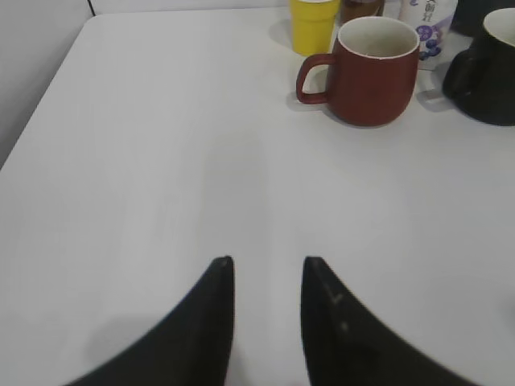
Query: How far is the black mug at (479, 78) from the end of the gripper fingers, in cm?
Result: 37 centimeters.
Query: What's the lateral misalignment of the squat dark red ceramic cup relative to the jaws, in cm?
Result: 10 centimeters to the right.
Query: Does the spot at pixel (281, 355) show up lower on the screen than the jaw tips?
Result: Yes.
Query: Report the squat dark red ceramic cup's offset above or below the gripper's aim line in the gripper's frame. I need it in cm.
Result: 5 centimeters up.
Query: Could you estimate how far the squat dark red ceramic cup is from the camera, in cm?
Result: 36 centimeters.
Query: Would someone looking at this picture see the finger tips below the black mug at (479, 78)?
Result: Yes.
